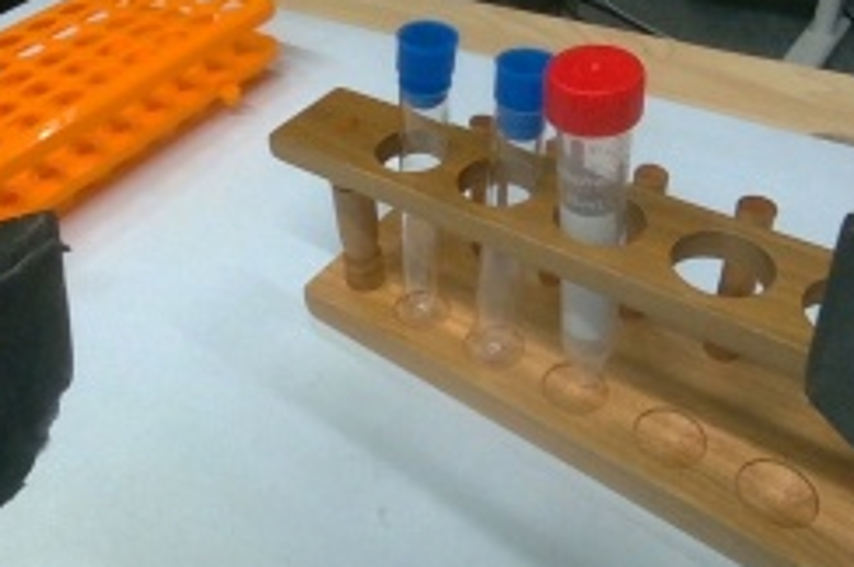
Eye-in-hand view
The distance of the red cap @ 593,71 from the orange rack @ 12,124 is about 28.1 cm.
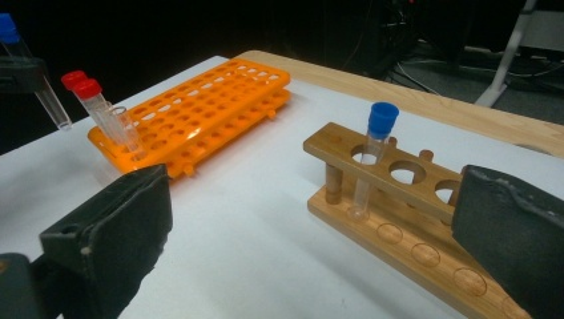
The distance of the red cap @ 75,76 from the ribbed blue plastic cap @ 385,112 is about 28.5 cm.
